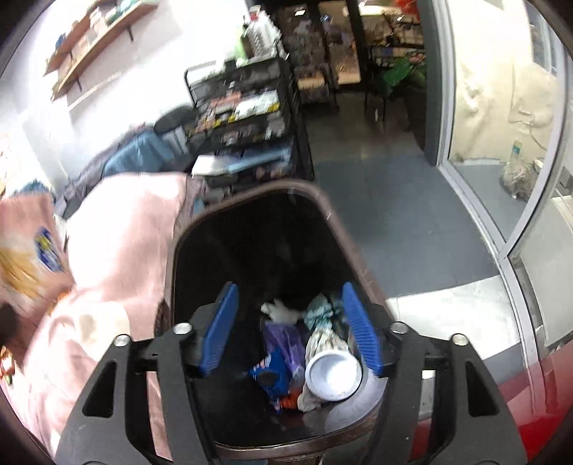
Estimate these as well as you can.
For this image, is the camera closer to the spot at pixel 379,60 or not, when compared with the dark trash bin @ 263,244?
No
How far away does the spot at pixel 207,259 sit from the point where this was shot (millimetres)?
307 mm
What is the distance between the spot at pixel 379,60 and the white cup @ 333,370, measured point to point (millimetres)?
4153 mm
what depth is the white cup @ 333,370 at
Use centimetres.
32.0 cm
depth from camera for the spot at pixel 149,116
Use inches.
43.5 in
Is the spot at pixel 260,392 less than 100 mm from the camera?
No
